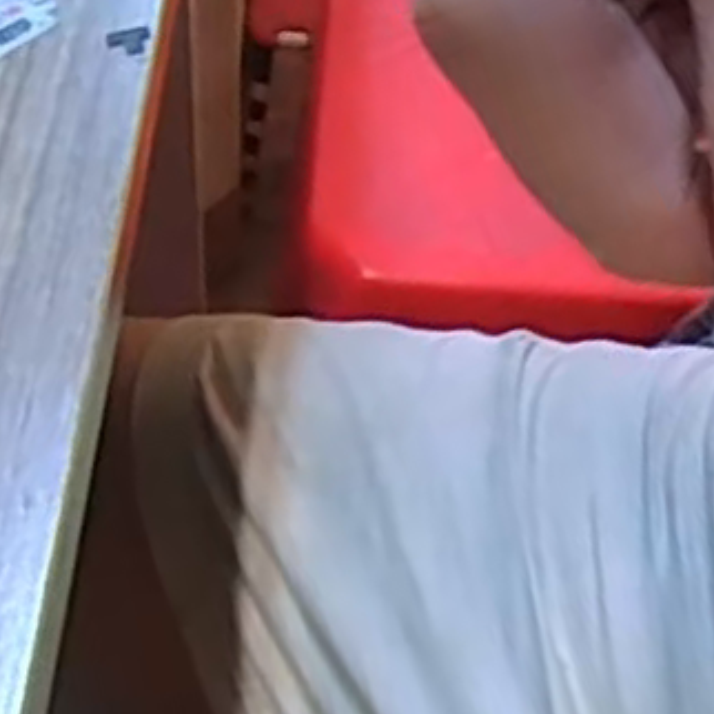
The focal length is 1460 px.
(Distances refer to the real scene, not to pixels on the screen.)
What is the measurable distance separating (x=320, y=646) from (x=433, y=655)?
3.6 centimetres

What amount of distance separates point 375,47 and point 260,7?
41.3 centimetres

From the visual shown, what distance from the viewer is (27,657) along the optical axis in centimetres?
22.6

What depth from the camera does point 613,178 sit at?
15.8 cm

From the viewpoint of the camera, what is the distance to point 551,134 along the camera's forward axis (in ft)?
0.513

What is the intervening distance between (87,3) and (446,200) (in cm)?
40.8

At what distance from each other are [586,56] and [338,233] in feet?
1.733

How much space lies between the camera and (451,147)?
28.83 inches

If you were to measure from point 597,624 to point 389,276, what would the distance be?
0.283m

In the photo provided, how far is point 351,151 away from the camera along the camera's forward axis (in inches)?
27.95

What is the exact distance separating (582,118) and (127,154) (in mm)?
151

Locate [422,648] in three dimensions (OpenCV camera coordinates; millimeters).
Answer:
(18, 83, 429)

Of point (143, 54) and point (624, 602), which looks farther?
point (624, 602)

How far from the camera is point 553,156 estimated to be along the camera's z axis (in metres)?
0.158

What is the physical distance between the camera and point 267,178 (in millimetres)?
1179

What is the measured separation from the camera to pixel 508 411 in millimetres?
462

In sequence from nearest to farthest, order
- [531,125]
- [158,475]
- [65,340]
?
[531,125] → [65,340] → [158,475]

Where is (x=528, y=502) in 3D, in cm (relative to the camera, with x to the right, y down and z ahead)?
(5.1, 4.3, 44.4)

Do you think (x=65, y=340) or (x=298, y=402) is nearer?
(x=65, y=340)

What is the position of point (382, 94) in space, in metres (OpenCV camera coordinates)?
(0.013, -0.135, 0.742)

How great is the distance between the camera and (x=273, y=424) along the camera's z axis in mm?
478

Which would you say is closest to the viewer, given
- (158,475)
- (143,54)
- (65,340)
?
(65,340)
